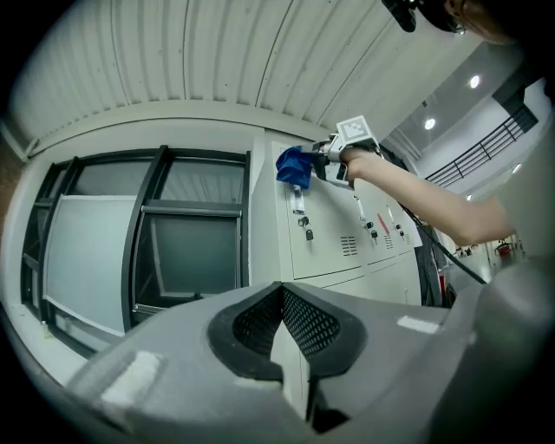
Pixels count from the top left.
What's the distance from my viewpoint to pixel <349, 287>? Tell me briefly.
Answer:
Somewhere near 32.5 centimetres.
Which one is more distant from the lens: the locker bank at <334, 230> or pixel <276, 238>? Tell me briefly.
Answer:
the locker bank at <334, 230>
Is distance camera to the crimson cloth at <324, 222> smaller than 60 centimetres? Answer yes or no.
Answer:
I can't answer that: there isn't a crimson cloth in the photo.
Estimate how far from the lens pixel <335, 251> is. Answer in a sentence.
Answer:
It's 34.9 centimetres away.
